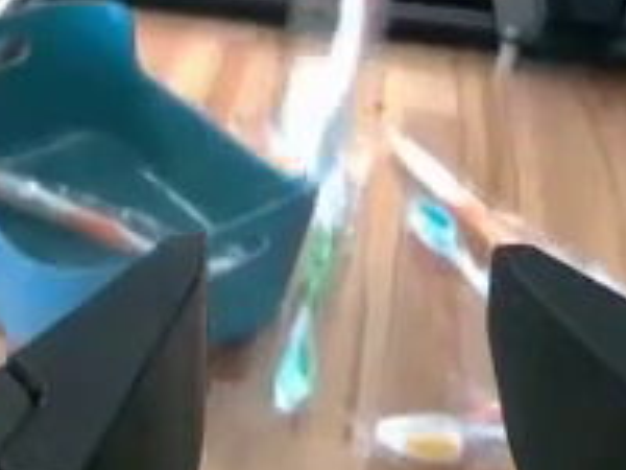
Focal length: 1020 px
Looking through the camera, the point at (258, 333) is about 45 cm away.
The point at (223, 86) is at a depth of 62 cm.
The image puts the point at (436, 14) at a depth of 70 cm.
